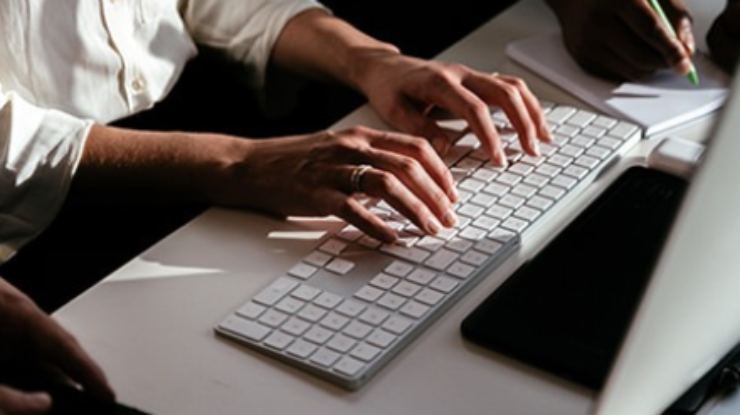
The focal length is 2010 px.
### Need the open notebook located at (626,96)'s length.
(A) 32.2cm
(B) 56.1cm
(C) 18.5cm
C

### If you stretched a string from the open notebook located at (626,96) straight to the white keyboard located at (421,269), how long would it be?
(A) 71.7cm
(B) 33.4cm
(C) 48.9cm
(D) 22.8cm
B

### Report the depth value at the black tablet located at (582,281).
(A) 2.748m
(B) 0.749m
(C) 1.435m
C

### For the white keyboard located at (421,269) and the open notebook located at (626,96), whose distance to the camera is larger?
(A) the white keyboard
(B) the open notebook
B

